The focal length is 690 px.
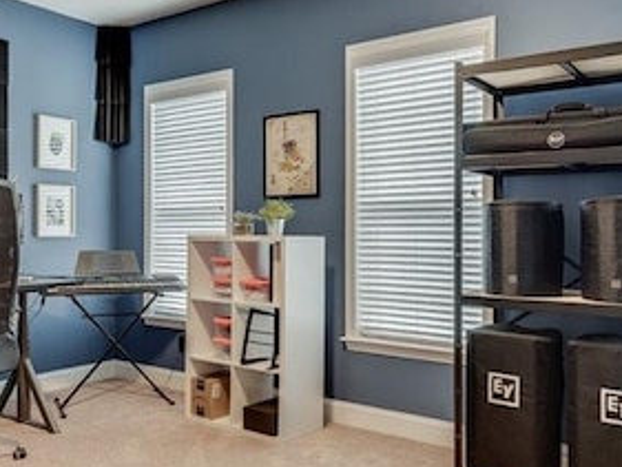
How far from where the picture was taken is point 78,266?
4564mm

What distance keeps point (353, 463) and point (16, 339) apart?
185cm

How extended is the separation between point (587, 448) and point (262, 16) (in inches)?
122

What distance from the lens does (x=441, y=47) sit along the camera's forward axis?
3665mm

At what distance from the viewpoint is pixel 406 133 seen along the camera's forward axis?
150 inches

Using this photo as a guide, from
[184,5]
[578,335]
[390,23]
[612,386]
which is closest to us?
[612,386]

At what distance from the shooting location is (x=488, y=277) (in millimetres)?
2989

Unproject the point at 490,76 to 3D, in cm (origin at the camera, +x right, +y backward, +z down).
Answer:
(80, -315, -71)

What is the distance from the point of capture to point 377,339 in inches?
153

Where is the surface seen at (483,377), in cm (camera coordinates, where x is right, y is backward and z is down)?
(72, -297, 61)

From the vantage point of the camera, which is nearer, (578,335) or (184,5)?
(578,335)

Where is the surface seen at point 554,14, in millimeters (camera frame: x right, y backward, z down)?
(1148, -3320, -1041)

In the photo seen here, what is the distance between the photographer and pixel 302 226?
424 centimetres

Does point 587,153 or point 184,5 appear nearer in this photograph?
point 587,153

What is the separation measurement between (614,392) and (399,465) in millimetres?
1110

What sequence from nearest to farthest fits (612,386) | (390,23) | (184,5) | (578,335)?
(612,386)
(578,335)
(390,23)
(184,5)

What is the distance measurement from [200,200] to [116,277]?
80cm

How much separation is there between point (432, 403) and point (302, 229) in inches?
50.4

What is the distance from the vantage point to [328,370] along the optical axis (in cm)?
408

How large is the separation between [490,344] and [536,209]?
1.95 feet

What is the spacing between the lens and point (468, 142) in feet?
9.80

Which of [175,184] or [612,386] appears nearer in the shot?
[612,386]

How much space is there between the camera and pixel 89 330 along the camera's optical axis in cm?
502
